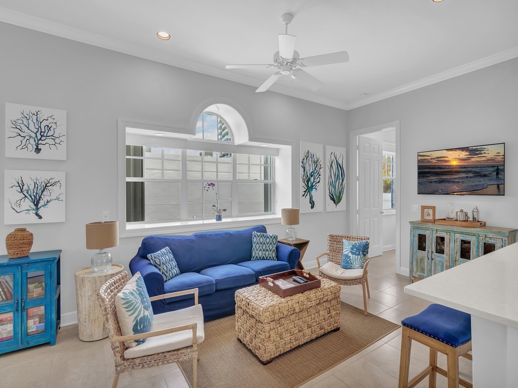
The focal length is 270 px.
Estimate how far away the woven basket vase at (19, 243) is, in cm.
252.5
